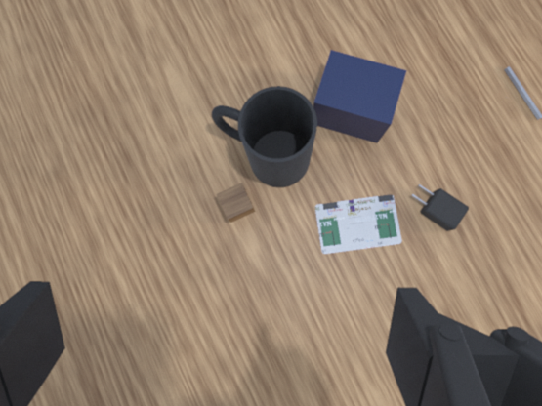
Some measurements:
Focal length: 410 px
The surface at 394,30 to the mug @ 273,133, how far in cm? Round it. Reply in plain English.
Going straight from the surface at 394,30 to the mug @ 273,133 covers 19 cm.
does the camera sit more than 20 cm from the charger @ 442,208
Yes
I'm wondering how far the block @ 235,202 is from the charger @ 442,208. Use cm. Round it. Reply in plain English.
Between the charger @ 442,208 and the block @ 235,202, the distance is 21 cm.
